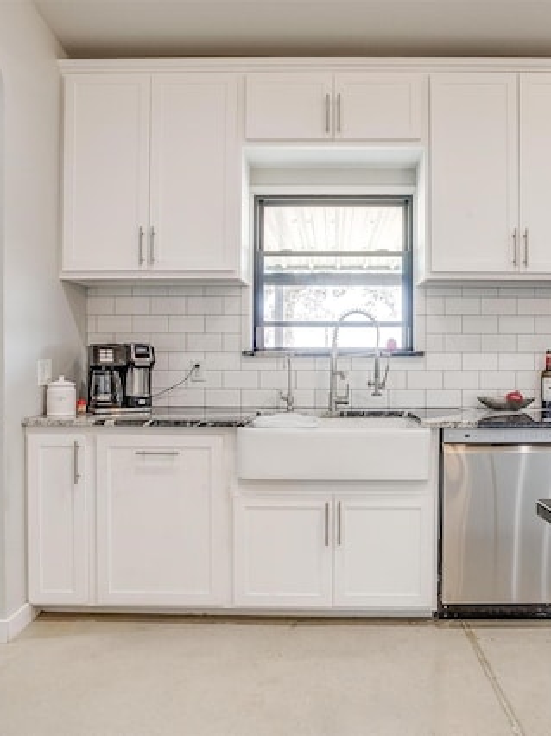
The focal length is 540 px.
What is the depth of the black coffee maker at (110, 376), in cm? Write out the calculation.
Edge pixels: (107, 343), (107, 408)
Actual span: about 32.1 cm
Span in pixels = 408 - 343 = 65 px
Depth = focal length * actual span / span in pixels = 540 * 32.1 / 65 = 266.7 cm
